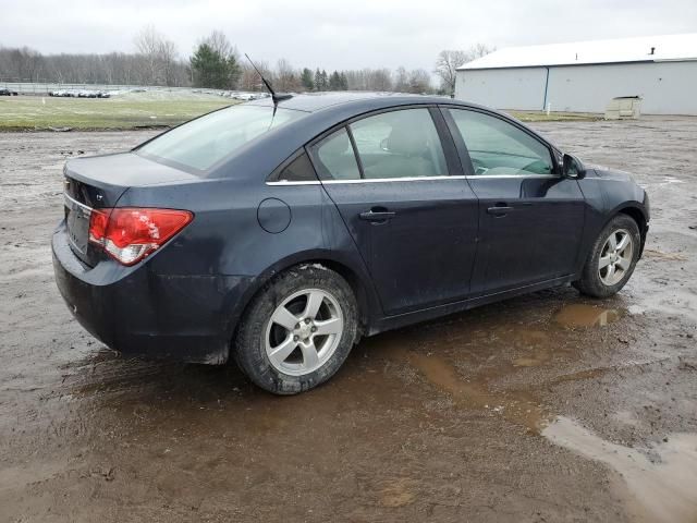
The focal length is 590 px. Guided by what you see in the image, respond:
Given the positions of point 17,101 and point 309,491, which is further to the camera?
point 17,101

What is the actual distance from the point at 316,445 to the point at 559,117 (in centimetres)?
4554

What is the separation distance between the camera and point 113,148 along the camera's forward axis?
15.1 metres

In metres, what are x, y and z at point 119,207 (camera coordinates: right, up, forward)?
(-1.12, 0.26, 2.91)

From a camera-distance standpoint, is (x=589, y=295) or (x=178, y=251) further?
(x=589, y=295)

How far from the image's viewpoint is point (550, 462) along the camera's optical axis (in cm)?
287

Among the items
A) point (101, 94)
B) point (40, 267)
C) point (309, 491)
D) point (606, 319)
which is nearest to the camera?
point (309, 491)

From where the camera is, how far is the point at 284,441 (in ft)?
9.83

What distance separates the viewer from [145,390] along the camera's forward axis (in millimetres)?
3438

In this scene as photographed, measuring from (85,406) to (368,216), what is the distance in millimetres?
1893

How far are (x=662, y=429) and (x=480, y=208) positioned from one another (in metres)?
1.66

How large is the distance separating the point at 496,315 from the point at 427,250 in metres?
1.29

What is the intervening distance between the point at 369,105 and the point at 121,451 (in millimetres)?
2409

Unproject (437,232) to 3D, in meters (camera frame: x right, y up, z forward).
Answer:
(0.56, 0.18, 3.74)

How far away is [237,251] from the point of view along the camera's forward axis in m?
3.03

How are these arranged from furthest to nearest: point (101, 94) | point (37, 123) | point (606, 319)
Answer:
point (101, 94) → point (37, 123) → point (606, 319)

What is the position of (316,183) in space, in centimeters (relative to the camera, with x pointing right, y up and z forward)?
(-18, 44, 333)

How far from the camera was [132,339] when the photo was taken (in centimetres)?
300

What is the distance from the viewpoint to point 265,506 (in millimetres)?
2527

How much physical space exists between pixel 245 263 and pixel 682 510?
230cm

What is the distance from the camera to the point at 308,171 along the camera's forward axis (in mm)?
3338

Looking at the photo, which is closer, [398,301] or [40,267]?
[398,301]

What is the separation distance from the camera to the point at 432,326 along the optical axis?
14.7ft
